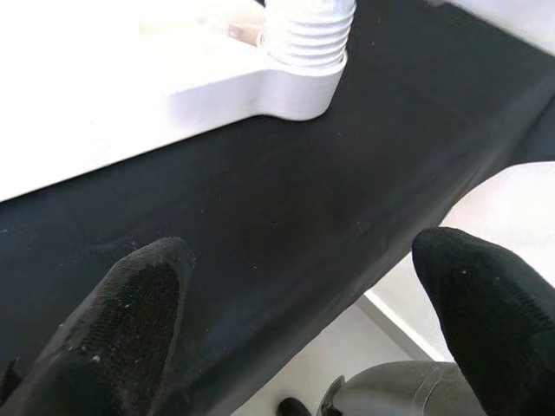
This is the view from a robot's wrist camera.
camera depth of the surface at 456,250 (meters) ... 0.08
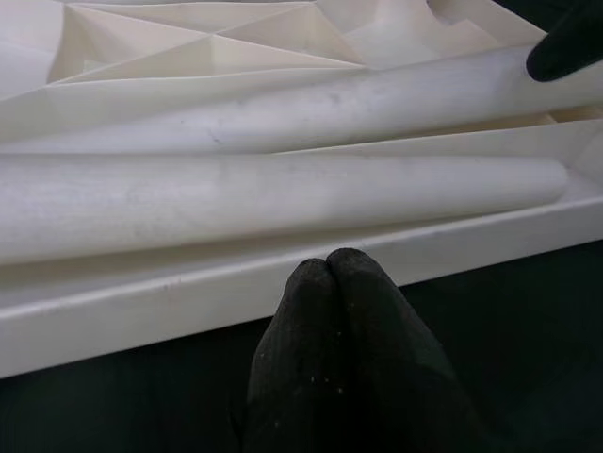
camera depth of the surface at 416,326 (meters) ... 0.07
